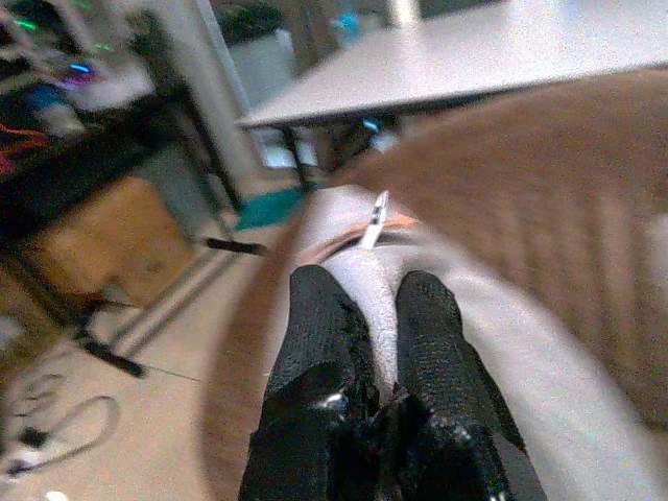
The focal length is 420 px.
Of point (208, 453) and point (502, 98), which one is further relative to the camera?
point (502, 98)

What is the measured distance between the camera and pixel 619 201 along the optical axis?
425 mm

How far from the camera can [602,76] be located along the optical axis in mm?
480

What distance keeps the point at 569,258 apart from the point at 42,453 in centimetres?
140.0

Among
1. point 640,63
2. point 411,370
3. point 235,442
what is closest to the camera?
point 411,370

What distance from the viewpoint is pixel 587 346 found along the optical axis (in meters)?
0.461

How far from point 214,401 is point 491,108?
448 millimetres

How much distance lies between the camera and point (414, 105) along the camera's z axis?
0.630 meters

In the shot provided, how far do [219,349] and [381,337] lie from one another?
404 millimetres

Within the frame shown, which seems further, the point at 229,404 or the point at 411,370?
the point at 229,404

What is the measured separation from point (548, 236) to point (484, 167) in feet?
0.326

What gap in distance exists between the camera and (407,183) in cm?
48.8

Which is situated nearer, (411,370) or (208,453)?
(411,370)

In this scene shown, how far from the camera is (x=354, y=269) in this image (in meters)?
0.089

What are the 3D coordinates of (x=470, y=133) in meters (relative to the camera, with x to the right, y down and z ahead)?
(0.156, -0.130, 0.489)

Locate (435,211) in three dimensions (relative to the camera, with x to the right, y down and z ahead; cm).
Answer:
(11.3, -3.8, 47.4)

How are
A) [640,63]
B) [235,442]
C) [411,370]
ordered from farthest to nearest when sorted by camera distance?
1. [640,63]
2. [235,442]
3. [411,370]

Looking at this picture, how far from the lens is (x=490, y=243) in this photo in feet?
1.520

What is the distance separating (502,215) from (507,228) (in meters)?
0.015

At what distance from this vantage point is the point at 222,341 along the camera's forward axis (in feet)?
1.467

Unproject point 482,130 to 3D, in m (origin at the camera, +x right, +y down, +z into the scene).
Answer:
(0.169, -0.131, 0.484)

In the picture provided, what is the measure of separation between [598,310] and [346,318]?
1.543 ft

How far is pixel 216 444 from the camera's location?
0.413 meters
